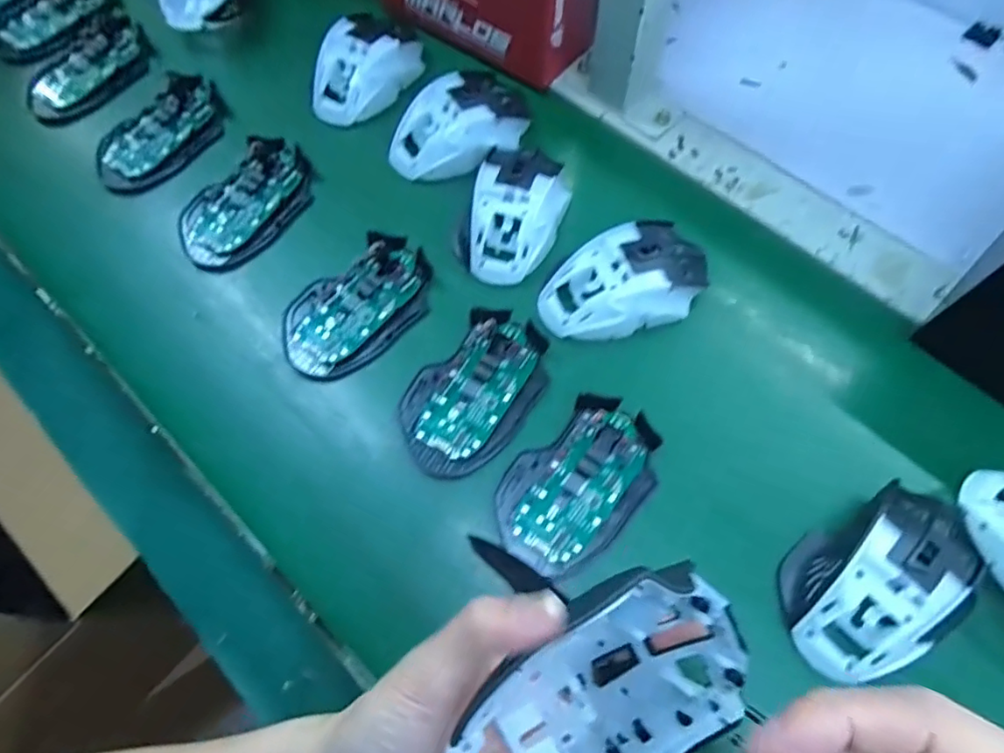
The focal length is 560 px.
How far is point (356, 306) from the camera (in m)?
0.37
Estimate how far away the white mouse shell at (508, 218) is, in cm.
39.4
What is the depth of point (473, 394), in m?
0.35
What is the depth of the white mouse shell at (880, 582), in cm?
29.7
